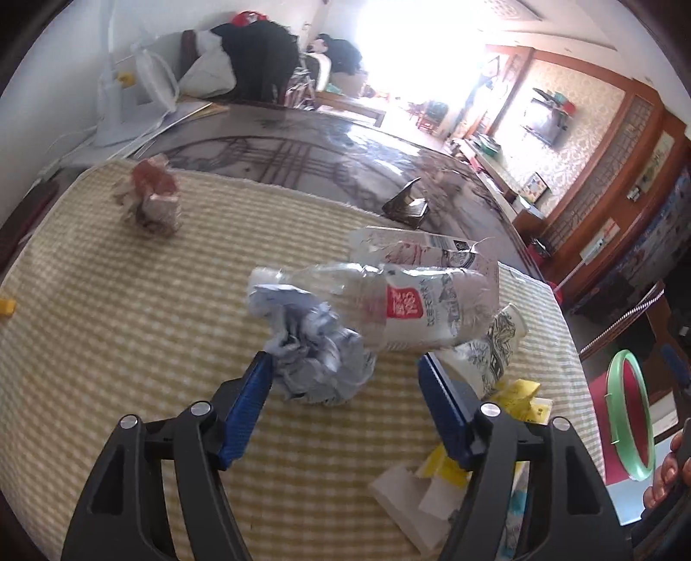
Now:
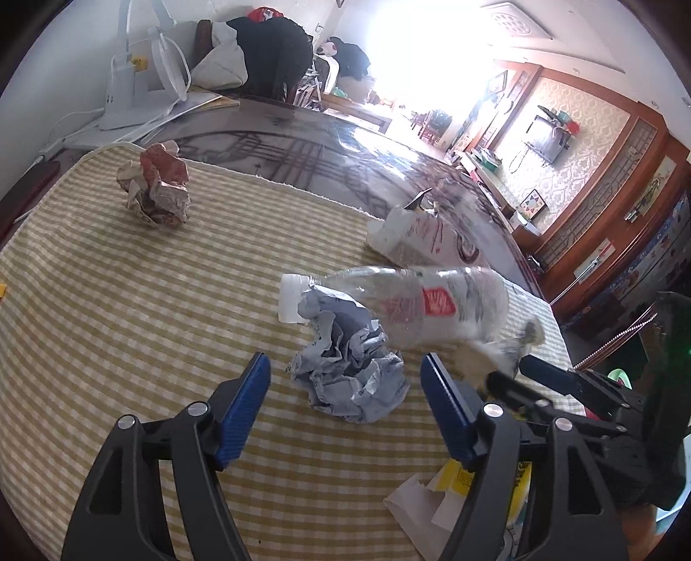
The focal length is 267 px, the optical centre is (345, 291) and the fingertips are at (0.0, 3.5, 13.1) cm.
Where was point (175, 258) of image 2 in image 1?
[169, 265]
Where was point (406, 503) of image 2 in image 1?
[392, 489]
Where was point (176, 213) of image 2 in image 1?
[168, 222]
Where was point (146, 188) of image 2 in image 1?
[139, 201]
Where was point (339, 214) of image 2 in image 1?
[326, 210]
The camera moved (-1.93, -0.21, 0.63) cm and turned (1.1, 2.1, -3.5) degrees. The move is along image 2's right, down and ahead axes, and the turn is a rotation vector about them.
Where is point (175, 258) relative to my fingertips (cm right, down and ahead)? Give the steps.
Match in image 1: (169, 265)
Lens distortion: too large to triangulate
Estimated depth ≈ 17.2 cm
Right of the camera ≈ -12.9 cm
Down from the camera ≈ -2.5 cm
From the fingertips = (right, down, depth) - fingertips = (-12.9, -2.5, 17.2) - (0.0, 3.5, 13.1) = (-12.9, -6.0, 4.1) cm
Between the fingers? no
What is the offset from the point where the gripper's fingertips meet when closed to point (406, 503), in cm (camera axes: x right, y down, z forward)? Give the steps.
Match in image 1: (392, 489)
Lens distortion: too large to triangulate
Estimated depth ≈ 11.7 cm
Right of the camera ≈ 3.6 cm
Down from the camera ≈ 12.5 cm
From the fingertips = (right, down, depth) - fingertips = (3.6, 12.5, 11.7) - (0.0, 3.5, 13.1) = (3.6, 9.0, -1.4) cm
Between the fingers? no
